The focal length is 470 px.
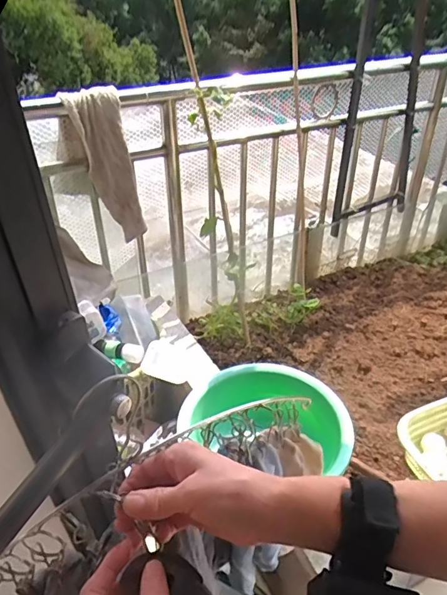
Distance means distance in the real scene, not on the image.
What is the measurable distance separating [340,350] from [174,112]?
911 mm

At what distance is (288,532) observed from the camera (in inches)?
12.95

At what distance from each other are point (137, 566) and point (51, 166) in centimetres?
116.2

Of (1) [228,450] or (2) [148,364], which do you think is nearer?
(1) [228,450]

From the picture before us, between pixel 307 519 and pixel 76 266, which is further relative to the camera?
pixel 76 266

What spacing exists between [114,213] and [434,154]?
1.421 metres

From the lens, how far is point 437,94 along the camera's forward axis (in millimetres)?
1687

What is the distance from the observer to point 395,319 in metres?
1.664

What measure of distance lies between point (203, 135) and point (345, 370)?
0.846m

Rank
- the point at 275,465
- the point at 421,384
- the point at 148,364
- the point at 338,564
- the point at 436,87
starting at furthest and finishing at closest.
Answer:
the point at 436,87, the point at 421,384, the point at 148,364, the point at 275,465, the point at 338,564

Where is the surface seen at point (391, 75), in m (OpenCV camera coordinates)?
(0.540, -0.713, 1.523)

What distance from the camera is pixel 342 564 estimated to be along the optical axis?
31.4cm

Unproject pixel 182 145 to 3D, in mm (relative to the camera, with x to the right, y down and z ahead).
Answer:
(-124, -458, 1428)

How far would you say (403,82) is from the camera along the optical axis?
1.566 m

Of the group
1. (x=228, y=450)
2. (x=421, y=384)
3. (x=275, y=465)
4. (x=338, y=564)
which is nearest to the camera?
(x=338, y=564)

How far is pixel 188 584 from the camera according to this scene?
0.335m

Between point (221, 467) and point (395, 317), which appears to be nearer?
point (221, 467)

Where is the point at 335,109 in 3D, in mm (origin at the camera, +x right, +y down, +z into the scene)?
(370, -620, 1562)

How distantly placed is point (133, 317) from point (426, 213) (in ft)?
4.305

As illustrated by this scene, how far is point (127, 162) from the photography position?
127.9cm

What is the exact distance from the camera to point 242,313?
1631 millimetres

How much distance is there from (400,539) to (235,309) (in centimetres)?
132.3

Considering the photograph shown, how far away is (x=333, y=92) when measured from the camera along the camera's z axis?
150.3 centimetres
